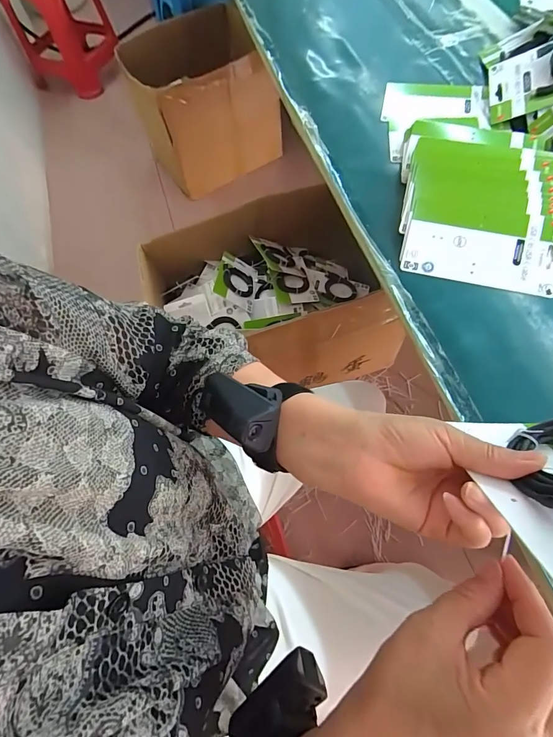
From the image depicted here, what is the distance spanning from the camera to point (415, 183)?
19.24 inches

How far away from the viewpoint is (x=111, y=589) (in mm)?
189

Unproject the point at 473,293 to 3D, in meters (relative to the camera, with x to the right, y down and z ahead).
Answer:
(0.241, -0.091, 0.445)

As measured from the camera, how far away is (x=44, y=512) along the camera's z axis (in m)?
0.18

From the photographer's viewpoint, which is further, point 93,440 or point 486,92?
point 486,92

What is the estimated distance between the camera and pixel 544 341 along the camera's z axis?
0.41 meters

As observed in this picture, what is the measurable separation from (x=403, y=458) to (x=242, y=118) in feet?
5.48

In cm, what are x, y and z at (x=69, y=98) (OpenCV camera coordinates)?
(-113.2, -147.9, 207.8)

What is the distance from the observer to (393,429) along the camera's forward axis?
237 millimetres

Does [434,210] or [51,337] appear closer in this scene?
[51,337]

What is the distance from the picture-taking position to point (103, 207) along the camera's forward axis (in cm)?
251.7

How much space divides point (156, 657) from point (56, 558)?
0.302 ft

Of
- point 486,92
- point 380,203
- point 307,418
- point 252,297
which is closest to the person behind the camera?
point 307,418

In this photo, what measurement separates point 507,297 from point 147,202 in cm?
259.2

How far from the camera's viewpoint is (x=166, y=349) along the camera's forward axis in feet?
1.04

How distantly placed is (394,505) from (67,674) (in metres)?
0.19

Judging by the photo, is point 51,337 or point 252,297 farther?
point 252,297

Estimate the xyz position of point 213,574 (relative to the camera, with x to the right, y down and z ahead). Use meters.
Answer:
(-0.050, 0.164, 0.290)

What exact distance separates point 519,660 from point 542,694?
13mm

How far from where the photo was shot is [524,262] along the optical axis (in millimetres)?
445

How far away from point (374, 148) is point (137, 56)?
1704mm

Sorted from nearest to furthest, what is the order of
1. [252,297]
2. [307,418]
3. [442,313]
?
[307,418] → [442,313] → [252,297]

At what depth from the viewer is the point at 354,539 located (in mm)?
992
